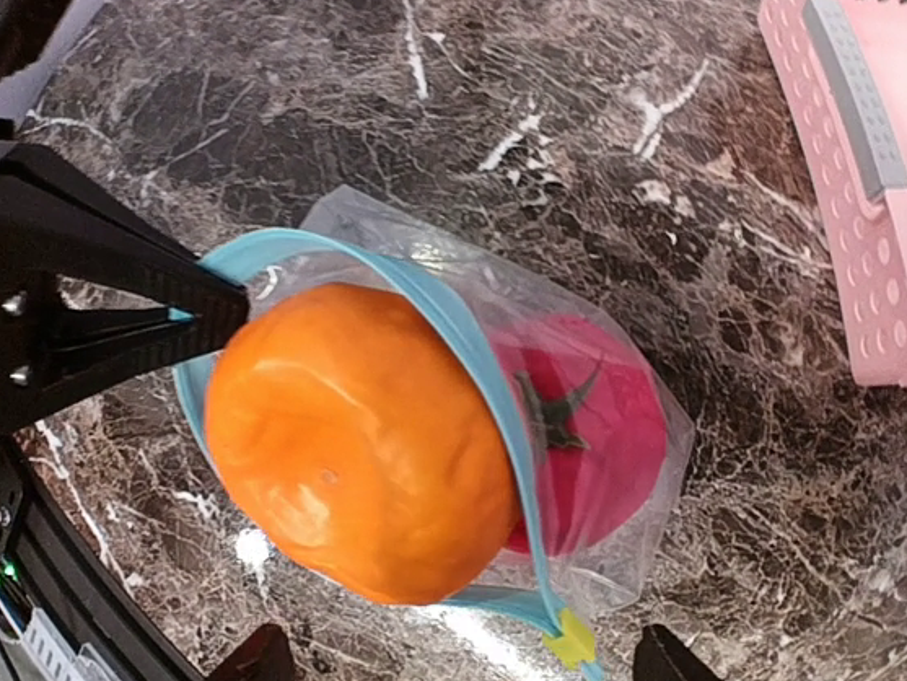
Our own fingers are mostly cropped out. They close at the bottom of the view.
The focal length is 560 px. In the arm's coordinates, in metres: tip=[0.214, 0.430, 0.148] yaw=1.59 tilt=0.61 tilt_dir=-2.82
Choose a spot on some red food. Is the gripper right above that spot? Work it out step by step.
Red food: pixel (601, 461)
Spot straight below the gripper: (497, 602)
Offset right in the picture: about 0.027 m
Offset up in the picture: about 0.034 m
Picture right, in the arm's axes = (cos(yaw), sin(yaw)) = (cos(1.59), sin(1.59)) = (-0.019, 1.000)
Picture up, in the arm's axes = (-sin(yaw), cos(yaw)) = (-1.000, -0.019)
Move = offset right * picture right + offset up * picture up = 0.027 * (-0.019, 1.000) + 0.034 * (-1.000, -0.019) = (-0.035, 0.026) m
Goal = tip + move = (0.214, 0.430) + (-0.035, 0.026) = (0.179, 0.456) m
Length of the move = sqrt((-0.035)^2 + 0.026^2) = 0.044 m
Lined up (within 0.02 m)? 0.044 >= 0.02, so no
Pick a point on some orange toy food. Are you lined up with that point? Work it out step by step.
Orange toy food: pixel (352, 434)
Spot straight below the gripper: (497, 602)
Offset right in the picture: about -0.023 m
Offset up in the picture: about 0.041 m
Picture right, in the arm's axes = (cos(yaw), sin(yaw)) = (cos(1.59), sin(1.59)) = (-0.019, 1.000)
Picture up, in the arm's axes = (-sin(yaw), cos(yaw)) = (-1.000, -0.019)
Move = offset right * picture right + offset up * picture up = -0.023 * (-0.019, 1.000) + 0.041 * (-1.000, -0.019) = (-0.041, -0.024) m
Goal = tip + move = (0.214, 0.430) + (-0.041, -0.024) = (0.173, 0.406) m
Length of the move = sqrt((-0.041)^2 + (-0.024)^2) = 0.048 m
Lined up (within 0.02 m)? 0.048 >= 0.02, so no
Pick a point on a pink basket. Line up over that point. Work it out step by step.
Pink basket: pixel (888, 64)
Spot straight below the gripper: (497, 602)
Offset right in the picture: about 0.201 m
Offset up in the picture: about 0.223 m
Picture right, in the arm's axes = (cos(yaw), sin(yaw)) = (cos(1.59), sin(1.59)) = (-0.019, 1.000)
Picture up, in the arm's axes = (-sin(yaw), cos(yaw)) = (-1.000, -0.019)
Move = offset right * picture right + offset up * picture up = 0.201 * (-0.019, 1.000) + 0.223 * (-1.000, -0.019) = (-0.227, 0.197) m
Goal = tip + move = (0.214, 0.430) + (-0.227, 0.197) = (-0.013, 0.627) m
Length of the move = sqrt((-0.227)^2 + 0.197^2) = 0.301 m
Lined up before the move (within 0.02 m)? 0.301 >= 0.02, so no
